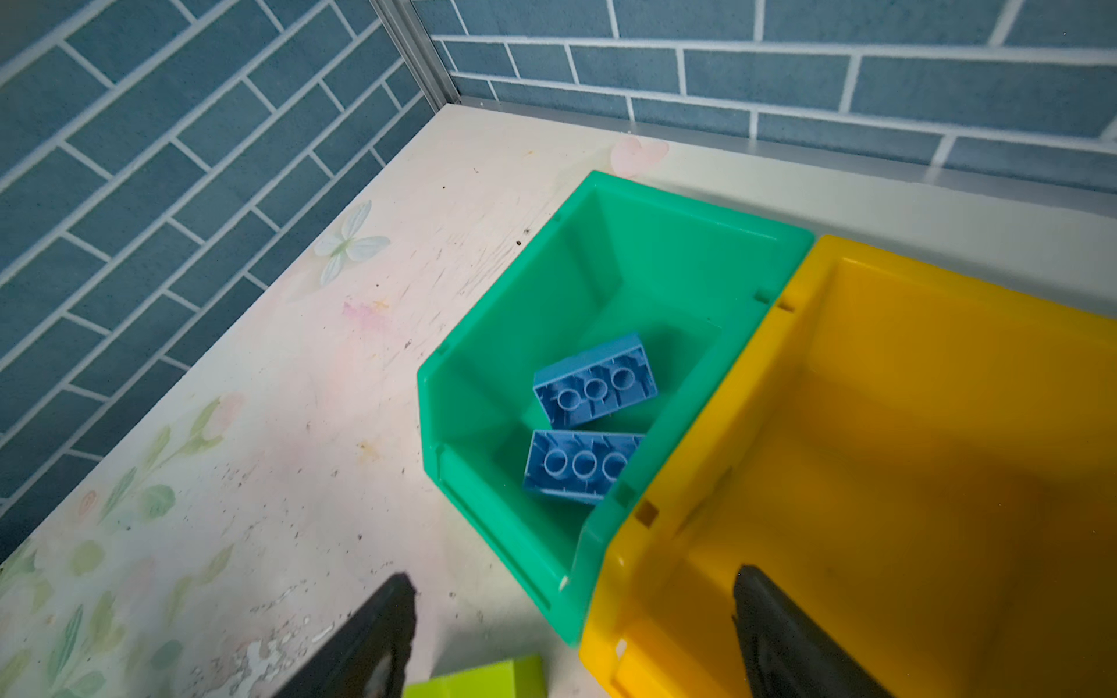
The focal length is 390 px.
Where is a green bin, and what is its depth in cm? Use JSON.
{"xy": [653, 263], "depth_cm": 23.1}
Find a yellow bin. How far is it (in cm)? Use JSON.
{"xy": [893, 461], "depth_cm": 17.8}
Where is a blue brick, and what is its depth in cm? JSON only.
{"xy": [975, 93], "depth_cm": 22.5}
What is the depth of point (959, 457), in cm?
17.1
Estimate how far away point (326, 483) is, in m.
0.29
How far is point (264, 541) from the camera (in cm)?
28.3
